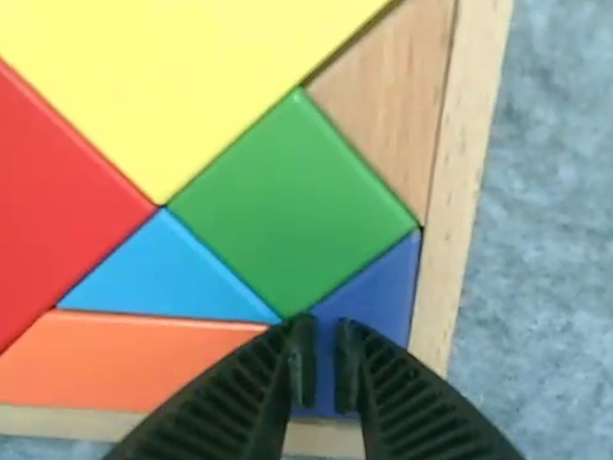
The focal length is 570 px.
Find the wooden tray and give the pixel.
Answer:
[476, 173]

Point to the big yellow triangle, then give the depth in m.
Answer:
(185, 33), 0.101 m

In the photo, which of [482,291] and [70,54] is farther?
[482,291]

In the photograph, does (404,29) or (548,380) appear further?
(548,380)

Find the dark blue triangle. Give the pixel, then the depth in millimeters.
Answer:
(381, 292), 119 millimeters

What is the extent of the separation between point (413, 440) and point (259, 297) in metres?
0.047

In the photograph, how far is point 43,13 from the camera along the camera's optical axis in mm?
102

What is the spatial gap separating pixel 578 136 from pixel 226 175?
6.9 cm

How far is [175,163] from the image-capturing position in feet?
0.362

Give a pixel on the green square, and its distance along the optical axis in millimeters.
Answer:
(292,205), 112 millimeters

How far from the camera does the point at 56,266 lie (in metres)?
0.122

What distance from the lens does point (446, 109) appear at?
10.2 cm

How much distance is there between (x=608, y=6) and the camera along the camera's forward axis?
100 millimetres

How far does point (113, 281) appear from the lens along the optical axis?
0.402ft

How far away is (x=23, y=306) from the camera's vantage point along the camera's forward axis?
0.416ft

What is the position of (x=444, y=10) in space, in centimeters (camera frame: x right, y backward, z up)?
(2.3, -9.6, 3.7)

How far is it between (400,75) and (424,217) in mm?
28

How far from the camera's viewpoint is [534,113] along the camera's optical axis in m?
0.109

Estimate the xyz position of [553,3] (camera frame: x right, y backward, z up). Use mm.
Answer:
(45, -101, 41)
